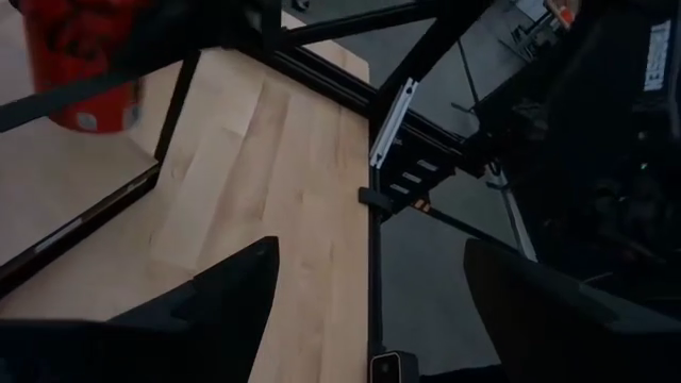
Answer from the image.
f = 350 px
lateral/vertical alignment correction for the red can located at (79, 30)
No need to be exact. Move 0.16 metres to the left and 0.08 metres up.
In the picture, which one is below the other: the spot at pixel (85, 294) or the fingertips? The spot at pixel (85, 294) appears below the fingertips in the picture.
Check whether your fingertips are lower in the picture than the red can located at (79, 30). Yep.
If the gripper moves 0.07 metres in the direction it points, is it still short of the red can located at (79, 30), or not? Yep.
